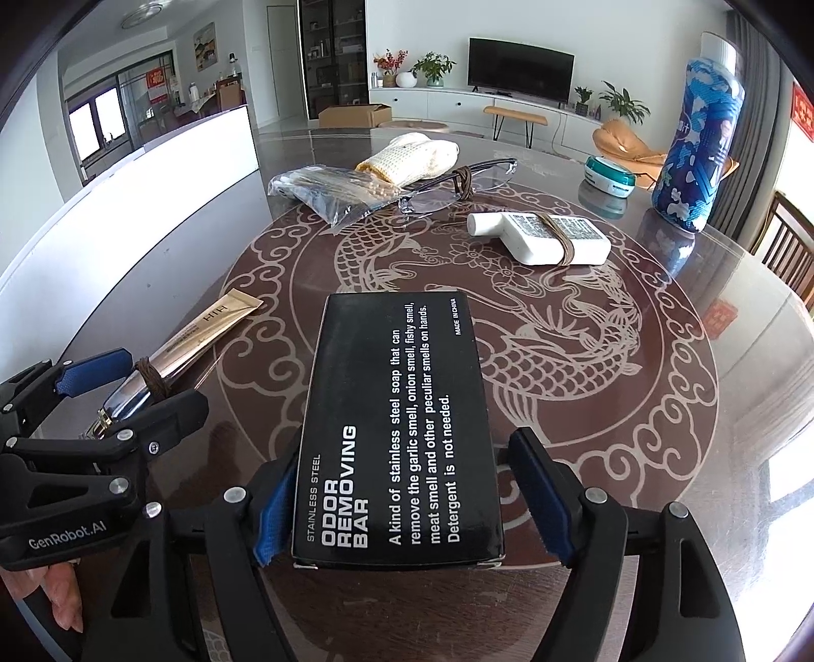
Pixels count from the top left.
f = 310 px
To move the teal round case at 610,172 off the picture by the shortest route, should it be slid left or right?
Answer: right
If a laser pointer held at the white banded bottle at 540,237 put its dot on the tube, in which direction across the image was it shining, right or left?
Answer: left
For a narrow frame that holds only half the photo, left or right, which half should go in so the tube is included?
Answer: left
